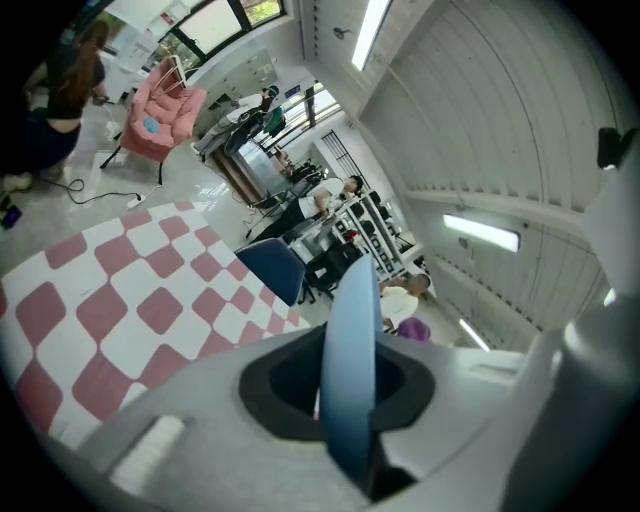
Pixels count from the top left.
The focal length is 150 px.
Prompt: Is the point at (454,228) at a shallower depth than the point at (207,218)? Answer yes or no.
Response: No.

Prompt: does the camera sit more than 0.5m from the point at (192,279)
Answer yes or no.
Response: No.

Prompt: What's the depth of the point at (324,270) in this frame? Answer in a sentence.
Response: The camera's distance to the point at (324,270) comes out to 2.07m.

